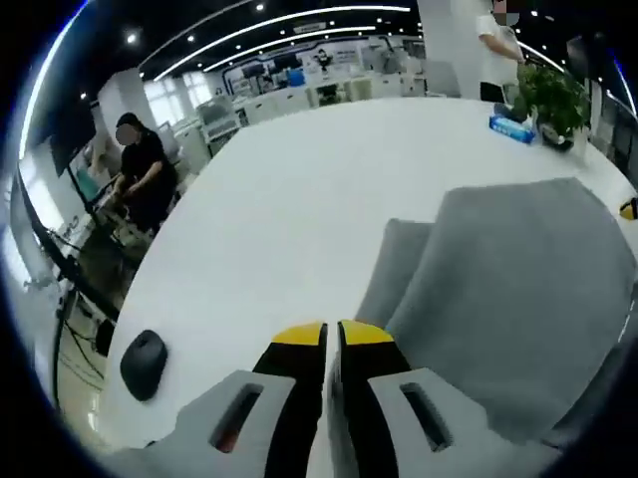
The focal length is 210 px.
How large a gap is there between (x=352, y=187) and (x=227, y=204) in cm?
24.4

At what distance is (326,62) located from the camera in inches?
170.82

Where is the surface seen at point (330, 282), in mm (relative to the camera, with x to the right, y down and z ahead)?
(4, 53, 222)

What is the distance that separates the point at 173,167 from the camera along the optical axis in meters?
1.369

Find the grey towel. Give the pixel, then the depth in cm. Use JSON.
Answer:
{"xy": [498, 289], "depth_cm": 16.5}

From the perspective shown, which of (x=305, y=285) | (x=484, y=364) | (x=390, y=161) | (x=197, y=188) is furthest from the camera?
(x=197, y=188)

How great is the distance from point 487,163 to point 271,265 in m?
0.458

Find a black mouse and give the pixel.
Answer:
(144,362)

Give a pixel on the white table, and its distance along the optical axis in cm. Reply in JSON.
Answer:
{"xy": [299, 179], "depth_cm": 39.4}

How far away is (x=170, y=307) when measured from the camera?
226mm

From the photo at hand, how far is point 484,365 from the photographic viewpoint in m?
0.118

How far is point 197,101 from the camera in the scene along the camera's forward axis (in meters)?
3.917

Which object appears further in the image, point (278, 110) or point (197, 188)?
point (278, 110)

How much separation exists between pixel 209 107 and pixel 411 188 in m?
2.563

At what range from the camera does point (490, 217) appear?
235 millimetres

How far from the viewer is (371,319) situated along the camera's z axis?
18.0cm

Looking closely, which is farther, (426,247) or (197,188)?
(197,188)

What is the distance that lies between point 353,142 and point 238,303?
43.7 centimetres

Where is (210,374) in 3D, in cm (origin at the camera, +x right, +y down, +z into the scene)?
(-12.0, 14.6, 15.7)

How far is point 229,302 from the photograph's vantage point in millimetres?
222
